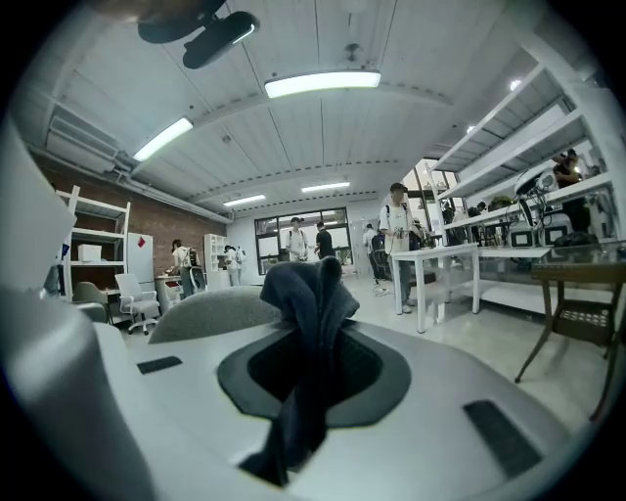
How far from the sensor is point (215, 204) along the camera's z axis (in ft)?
13.22

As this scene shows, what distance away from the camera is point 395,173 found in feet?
11.45

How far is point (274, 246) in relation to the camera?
190.39 inches

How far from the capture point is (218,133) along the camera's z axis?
68.50 inches

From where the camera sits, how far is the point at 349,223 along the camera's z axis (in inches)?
189.33

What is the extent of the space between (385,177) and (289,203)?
3169mm

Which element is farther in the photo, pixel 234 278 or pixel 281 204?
pixel 281 204

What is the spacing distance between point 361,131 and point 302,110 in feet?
3.67

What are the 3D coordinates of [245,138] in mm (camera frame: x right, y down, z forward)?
(-1197, -1818, 2013)

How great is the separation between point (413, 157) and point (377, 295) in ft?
10.60

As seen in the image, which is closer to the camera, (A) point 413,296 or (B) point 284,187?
(A) point 413,296

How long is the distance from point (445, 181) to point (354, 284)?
19.749 ft

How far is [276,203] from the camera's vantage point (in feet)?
16.14

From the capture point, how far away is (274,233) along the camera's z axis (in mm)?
4863

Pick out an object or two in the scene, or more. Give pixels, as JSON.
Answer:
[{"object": "cloth", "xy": [306, 299]}, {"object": "rounded backrest", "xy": [209, 312]}]

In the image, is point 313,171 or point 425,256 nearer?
point 425,256

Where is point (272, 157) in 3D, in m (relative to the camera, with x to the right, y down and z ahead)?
(-0.903, -1.804, 2.644)

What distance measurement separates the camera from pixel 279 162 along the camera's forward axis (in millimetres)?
2883
